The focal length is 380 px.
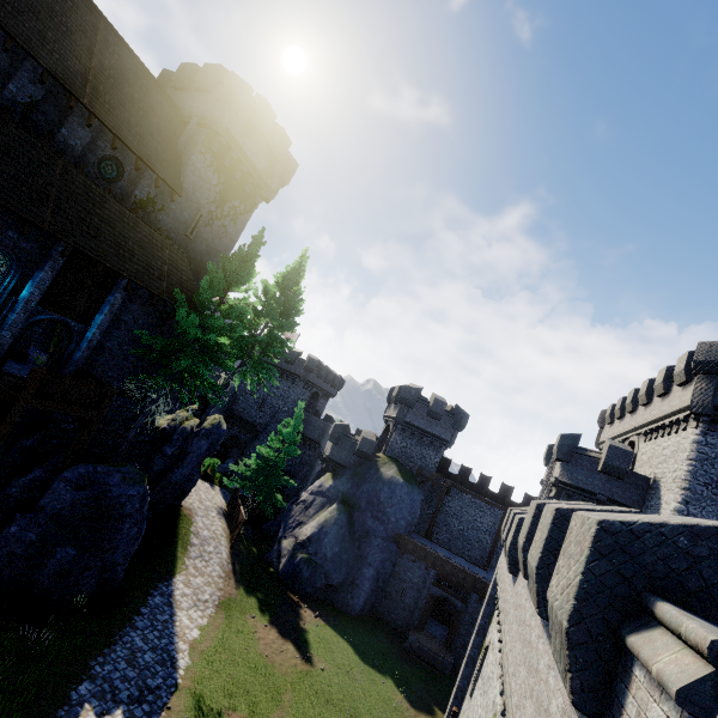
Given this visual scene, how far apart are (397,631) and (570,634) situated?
2881 centimetres

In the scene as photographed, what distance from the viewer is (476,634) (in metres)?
19.6

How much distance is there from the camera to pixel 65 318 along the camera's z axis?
56.1 ft

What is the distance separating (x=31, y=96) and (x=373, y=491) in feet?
100

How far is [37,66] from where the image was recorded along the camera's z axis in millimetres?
15704

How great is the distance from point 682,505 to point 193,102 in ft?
117

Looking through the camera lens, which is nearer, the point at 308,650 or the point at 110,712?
the point at 110,712

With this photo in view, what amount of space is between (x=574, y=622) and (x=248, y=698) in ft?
59.6

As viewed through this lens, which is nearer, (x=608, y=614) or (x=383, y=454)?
(x=608, y=614)

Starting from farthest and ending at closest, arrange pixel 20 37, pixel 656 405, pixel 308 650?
pixel 656 405 → pixel 308 650 → pixel 20 37

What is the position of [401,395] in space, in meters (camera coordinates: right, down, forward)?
(3.94, 3.34, 35.47)

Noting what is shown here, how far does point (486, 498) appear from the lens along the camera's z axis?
35.7 m

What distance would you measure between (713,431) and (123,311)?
30290 millimetres

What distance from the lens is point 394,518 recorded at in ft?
99.5

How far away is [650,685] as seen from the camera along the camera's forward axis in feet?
10.3

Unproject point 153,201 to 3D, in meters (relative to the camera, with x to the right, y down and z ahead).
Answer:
(-11.67, -8.98, 21.82)

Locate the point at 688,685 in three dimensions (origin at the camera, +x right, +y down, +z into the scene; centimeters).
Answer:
(227, 224, 264)

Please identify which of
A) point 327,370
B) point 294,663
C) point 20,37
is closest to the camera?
point 20,37

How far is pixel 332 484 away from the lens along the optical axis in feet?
107

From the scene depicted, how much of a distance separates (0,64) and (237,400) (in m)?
40.1

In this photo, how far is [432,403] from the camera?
35.2 m

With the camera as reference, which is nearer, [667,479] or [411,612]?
[667,479]

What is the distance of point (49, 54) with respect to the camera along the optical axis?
15977 mm
